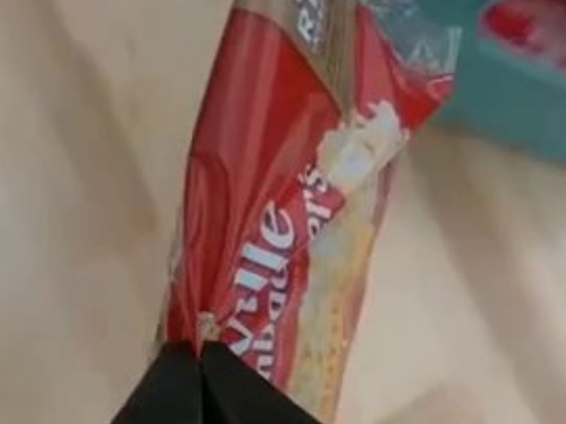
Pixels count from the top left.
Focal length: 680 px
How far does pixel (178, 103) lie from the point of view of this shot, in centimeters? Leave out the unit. 24.9
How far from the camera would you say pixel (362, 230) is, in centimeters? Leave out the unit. 15.4
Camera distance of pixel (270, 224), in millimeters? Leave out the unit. 125
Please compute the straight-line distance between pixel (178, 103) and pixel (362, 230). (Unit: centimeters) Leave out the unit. 11.9
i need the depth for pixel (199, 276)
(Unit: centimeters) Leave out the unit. 10.8
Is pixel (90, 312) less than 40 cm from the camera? Yes.
